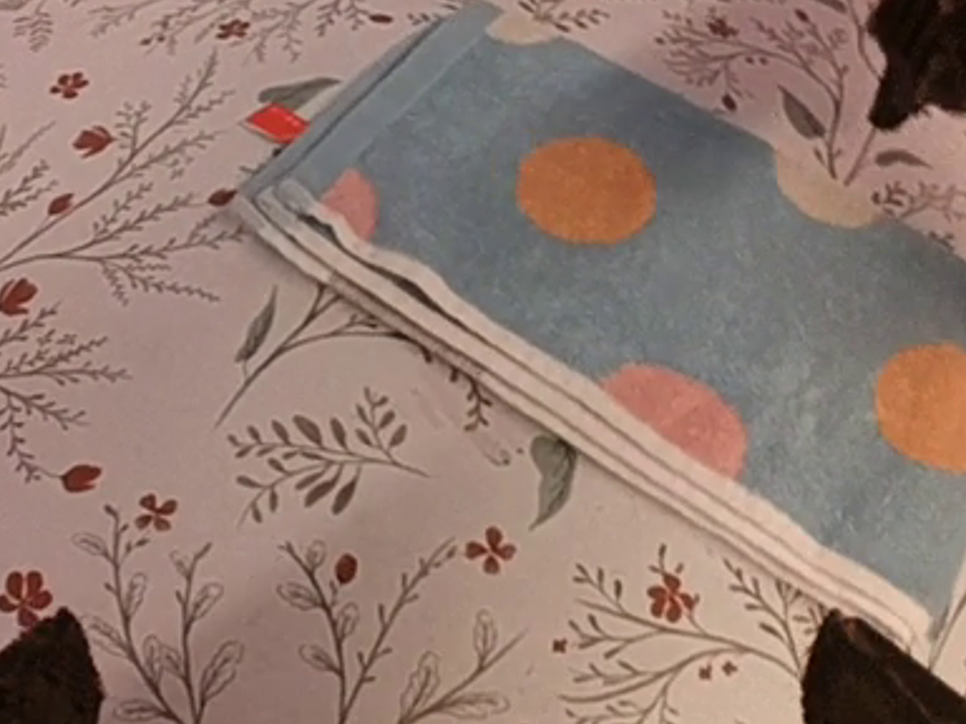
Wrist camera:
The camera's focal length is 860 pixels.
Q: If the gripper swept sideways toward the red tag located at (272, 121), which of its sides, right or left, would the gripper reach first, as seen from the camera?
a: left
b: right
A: b
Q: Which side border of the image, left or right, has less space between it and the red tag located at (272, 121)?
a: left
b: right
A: a
